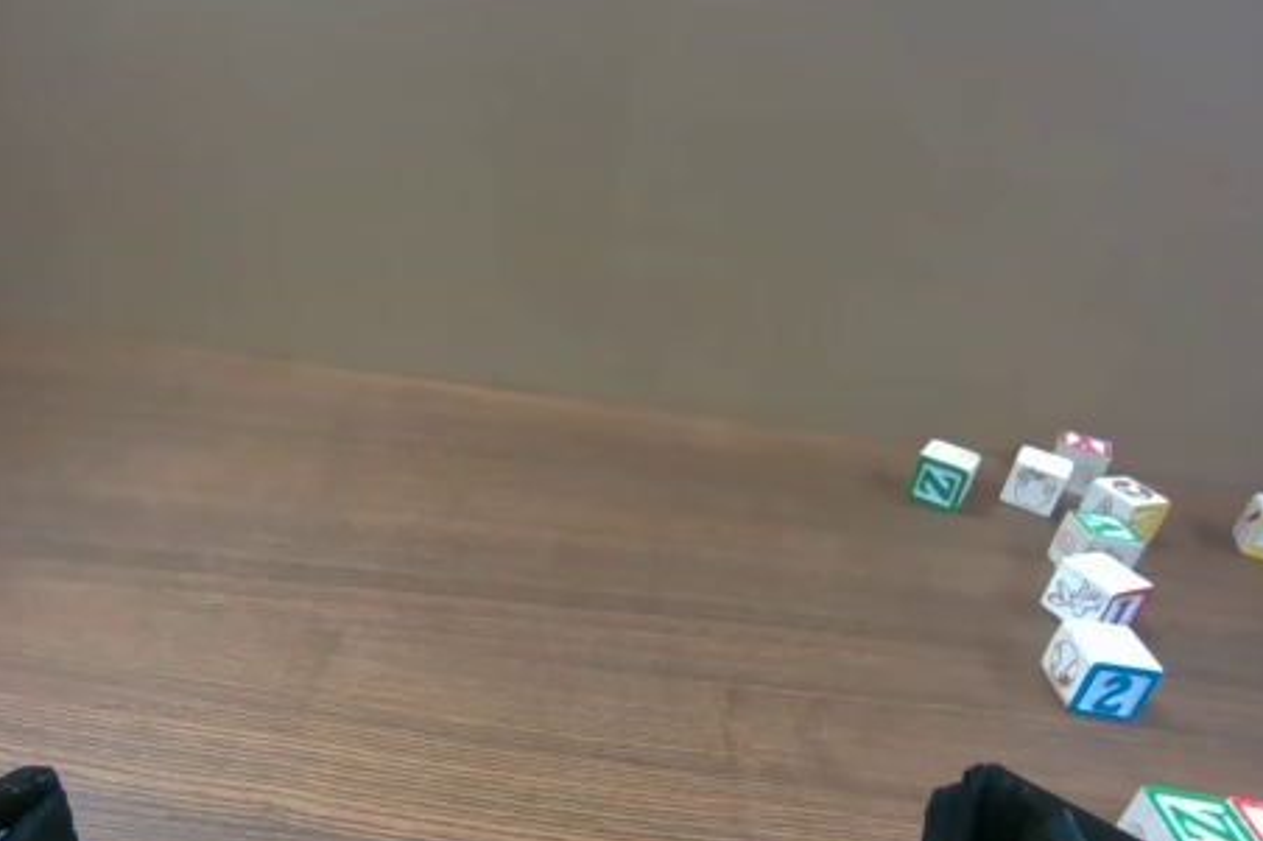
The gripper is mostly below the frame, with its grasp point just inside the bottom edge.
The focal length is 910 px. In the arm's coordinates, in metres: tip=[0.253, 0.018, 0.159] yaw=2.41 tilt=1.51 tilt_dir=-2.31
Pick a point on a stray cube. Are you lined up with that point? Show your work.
Stray cube: pixel (1102, 669)
Going straight down, the gripper lands: below the picture
Error right in the picture ≈ 0.268 m
Error up in the picture ≈ 0.233 m
Picture right, in the arm's axes = (cos(yaw), sin(yaw)) = (cos(2.41), sin(2.41)) = (-0.744, 0.668)
Picture up, in the arm's axes = (-sin(yaw), cos(yaw)) = (-0.668, -0.744)
Move = error right × picture right + error up × picture up = 0.268 × (-0.744, 0.668) + 0.233 × (-0.668, -0.744) = (-0.355, 0.006) m
Goal = tip + move = (0.253, 0.018) + (-0.355, 0.006) = (-0.102, 0.024) m
Distance to move = √((-0.355)² + 0.006²) = 0.355 m
Lined up (within 0.02 m)? 0.355 ≥ 0.02, so no
